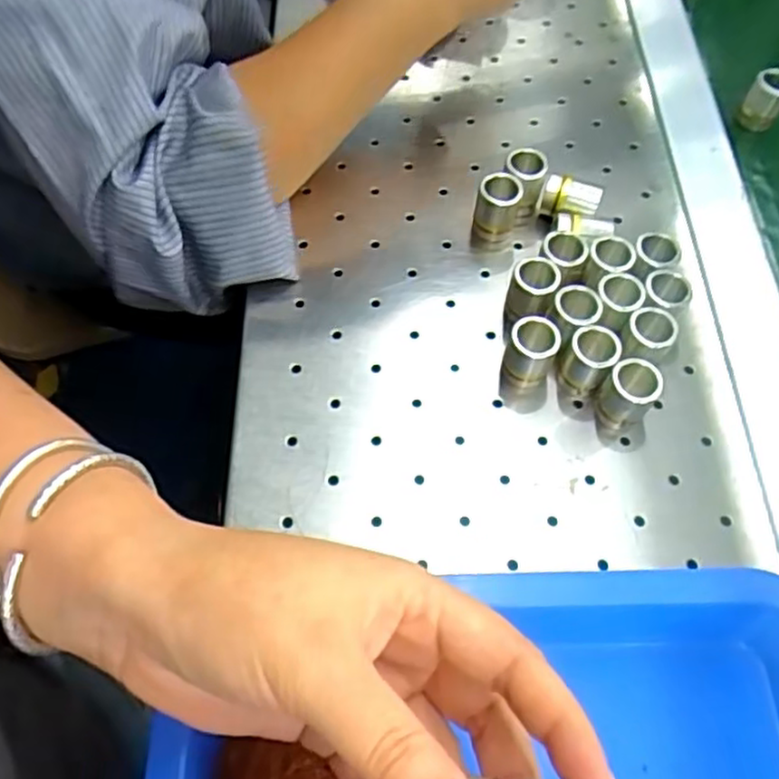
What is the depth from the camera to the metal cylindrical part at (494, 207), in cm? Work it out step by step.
Edges: (505, 172), (486, 242)
Real span across the line of sight ≈ 4.0 cm
Span in pixels = √((505 - 486)² + (242 - 172)²) = 73 px
Focal length ≈ 710 px
Depth = focal length · real span / span in pixels = 710 · 4.0 / 73 = 38.9 cm
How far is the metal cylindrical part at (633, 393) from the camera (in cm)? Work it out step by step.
Edges: (653, 364), (601, 420)
Real span across the line of sight ≈ 3.6 cm
Span in pixels = √((653 - 601)² + (420 - 364)²) = 76 px
Depth = focal length · real span / span in pixels = 710 · 3.6 / 76 = 33.6 cm
